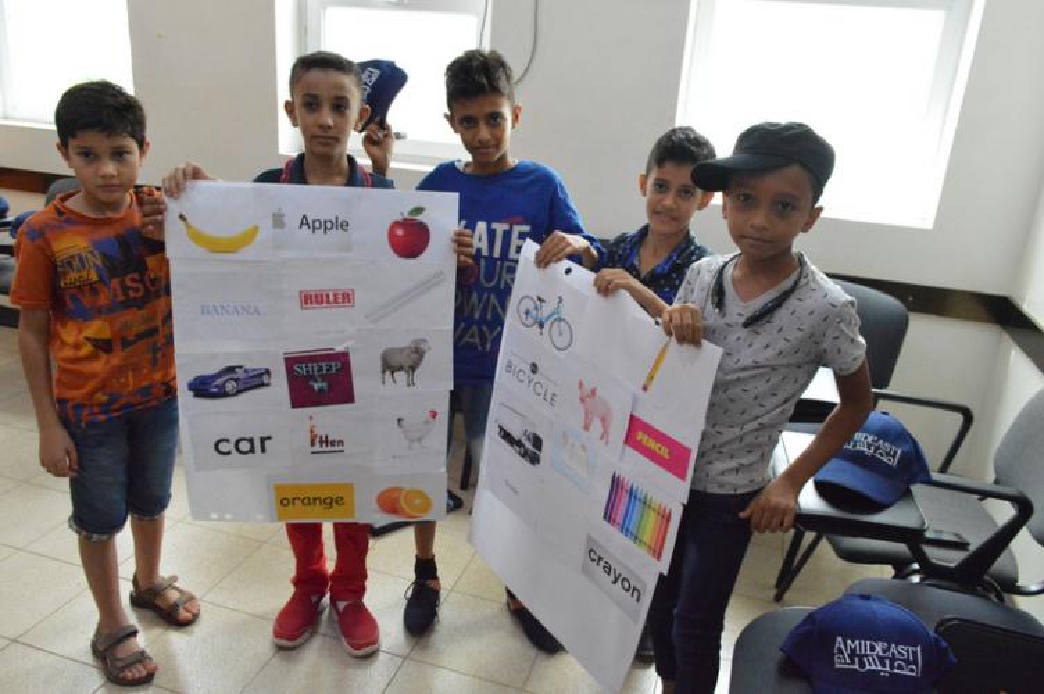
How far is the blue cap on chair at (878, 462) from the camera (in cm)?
140.6
